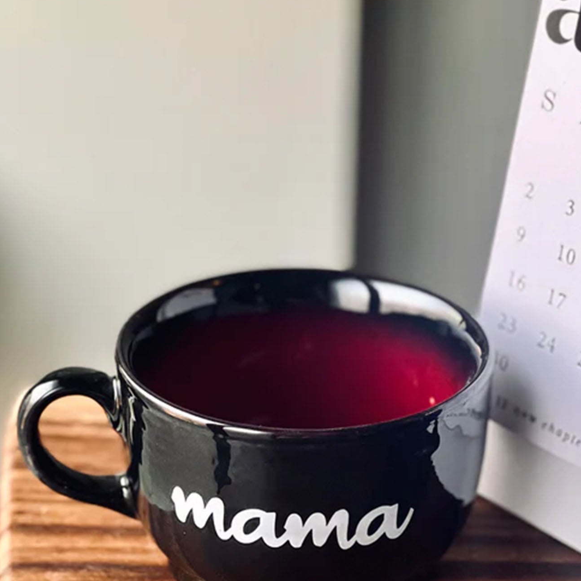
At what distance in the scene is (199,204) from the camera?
589mm

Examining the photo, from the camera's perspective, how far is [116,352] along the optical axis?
1.22 ft

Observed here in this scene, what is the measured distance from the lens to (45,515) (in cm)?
44

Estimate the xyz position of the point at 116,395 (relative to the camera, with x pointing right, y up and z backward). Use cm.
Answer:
(-6, -3, -37)

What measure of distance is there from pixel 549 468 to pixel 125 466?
0.15 m

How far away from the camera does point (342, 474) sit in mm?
328

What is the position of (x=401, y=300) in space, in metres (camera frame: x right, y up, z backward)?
(0.04, 0.00, -0.41)

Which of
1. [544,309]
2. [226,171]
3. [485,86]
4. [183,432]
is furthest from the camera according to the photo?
[226,171]

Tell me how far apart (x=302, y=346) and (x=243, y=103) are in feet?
0.59

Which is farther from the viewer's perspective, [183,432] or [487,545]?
[487,545]

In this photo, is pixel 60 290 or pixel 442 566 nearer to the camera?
pixel 442 566

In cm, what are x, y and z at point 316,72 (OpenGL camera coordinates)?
(1, 11, -55)

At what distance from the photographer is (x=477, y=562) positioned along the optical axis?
1.34ft

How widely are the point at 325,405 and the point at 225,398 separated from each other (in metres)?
0.04

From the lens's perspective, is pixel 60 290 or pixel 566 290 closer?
pixel 566 290

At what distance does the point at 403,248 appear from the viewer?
1.83 feet

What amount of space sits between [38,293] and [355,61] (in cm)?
22

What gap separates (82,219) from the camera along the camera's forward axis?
1.97ft

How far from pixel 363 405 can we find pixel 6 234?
26 centimetres

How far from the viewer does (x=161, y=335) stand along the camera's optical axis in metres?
0.40

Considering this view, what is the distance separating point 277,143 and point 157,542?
0.84 ft

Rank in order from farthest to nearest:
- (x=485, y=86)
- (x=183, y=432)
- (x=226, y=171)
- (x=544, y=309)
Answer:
(x=226, y=171) → (x=485, y=86) → (x=544, y=309) → (x=183, y=432)

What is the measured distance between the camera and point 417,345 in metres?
0.41
